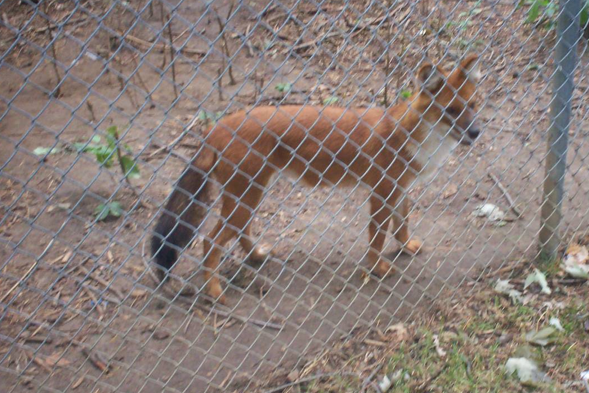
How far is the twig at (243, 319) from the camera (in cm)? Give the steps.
Edges: (199, 302), (282, 330)
Actual size ~ 23.8 cm
Apparent size = sqrt((282 - 199)**2 + (330 - 302)**2) = 88 px
Focal length ~ 930 px
Depth = focal length * actual size / apparent size = 930 * 23.8 / 88 = 251.5 cm
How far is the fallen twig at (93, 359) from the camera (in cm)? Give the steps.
Edges: (80, 348), (108, 371)
Actual size ~ 9.3 cm
Apparent size = sqrt((108 - 80)**2 + (371 - 348)**2) = 36 px
Depth = focal length * actual size / apparent size = 930 * 9.3 / 36 = 240.2 cm
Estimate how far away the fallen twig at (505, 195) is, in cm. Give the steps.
Edges: (490, 171), (520, 217)
Actual size ~ 18.5 cm
Apparent size = sqrt((520 - 490)**2 + (217 - 171)**2) = 55 px
Depth = focal length * actual size / apparent size = 930 * 18.5 / 55 = 312.8 cm
